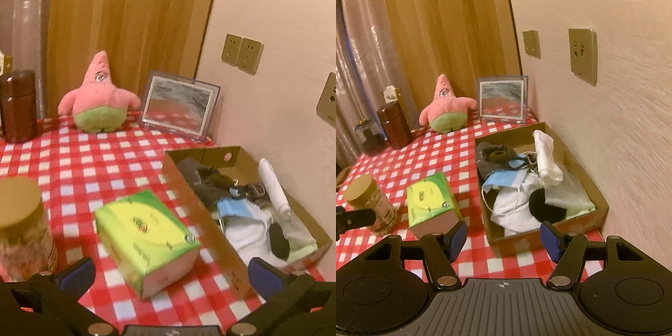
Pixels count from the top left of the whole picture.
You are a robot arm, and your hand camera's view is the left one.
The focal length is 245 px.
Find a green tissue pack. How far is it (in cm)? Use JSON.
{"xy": [148, 240], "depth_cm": 30.6}
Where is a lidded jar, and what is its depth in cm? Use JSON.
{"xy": [15, 226], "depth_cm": 23.5}
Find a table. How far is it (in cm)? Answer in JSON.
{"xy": [55, 163], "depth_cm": 53.1}
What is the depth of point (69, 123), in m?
0.68
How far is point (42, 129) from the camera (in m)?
0.64
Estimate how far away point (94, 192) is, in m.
0.48
